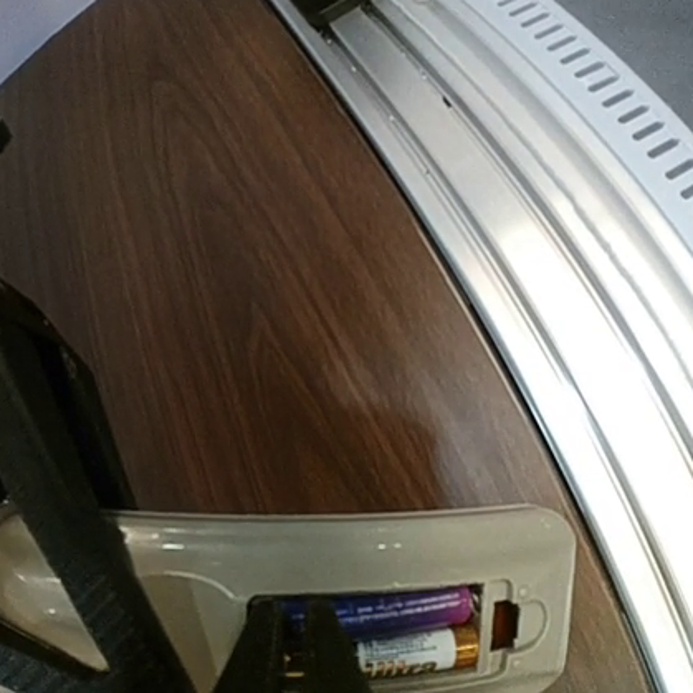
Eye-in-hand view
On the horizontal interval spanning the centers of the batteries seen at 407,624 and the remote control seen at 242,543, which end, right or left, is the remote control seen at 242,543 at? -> Left.
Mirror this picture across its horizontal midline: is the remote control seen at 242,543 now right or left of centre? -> Left.
